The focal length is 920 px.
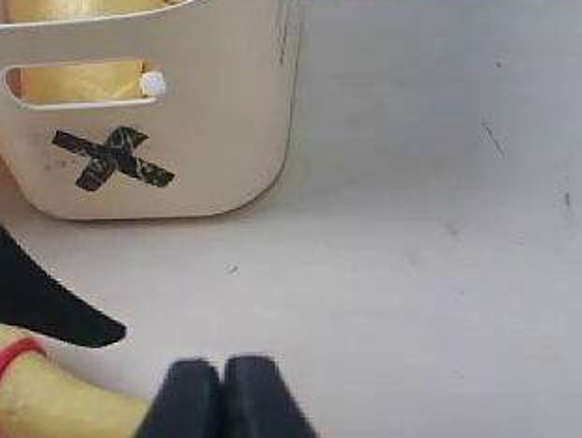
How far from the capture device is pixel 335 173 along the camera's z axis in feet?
1.663

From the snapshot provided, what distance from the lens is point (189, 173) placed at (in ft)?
1.527

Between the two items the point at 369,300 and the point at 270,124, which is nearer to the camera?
the point at 369,300

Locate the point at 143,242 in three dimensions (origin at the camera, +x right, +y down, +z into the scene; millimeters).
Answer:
(-80, 13, 494)

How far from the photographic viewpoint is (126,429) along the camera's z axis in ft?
1.216

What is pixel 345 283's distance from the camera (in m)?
0.453

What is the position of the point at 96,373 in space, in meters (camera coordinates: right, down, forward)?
(-0.093, 0.074, 0.438)

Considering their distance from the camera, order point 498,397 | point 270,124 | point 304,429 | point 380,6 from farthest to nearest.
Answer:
point 380,6
point 270,124
point 498,397
point 304,429

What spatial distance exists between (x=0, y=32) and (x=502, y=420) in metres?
0.270

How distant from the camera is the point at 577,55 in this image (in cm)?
54.2

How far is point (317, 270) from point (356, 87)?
5.63 inches

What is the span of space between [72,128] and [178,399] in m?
0.359

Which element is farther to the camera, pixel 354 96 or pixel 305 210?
pixel 354 96

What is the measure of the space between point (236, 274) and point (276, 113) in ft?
0.284

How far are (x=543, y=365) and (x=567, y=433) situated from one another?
3.2cm

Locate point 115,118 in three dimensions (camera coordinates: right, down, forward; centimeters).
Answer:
(-8.4, -4.8, 43.5)

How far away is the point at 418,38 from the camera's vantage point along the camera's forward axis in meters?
0.578

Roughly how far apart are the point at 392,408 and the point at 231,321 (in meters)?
0.090

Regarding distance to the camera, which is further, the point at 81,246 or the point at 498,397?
the point at 81,246

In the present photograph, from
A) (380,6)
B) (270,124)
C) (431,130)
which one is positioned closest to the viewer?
(270,124)

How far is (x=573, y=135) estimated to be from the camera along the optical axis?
499mm

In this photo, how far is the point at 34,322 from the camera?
29.7cm

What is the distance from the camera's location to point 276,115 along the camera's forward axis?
481 millimetres
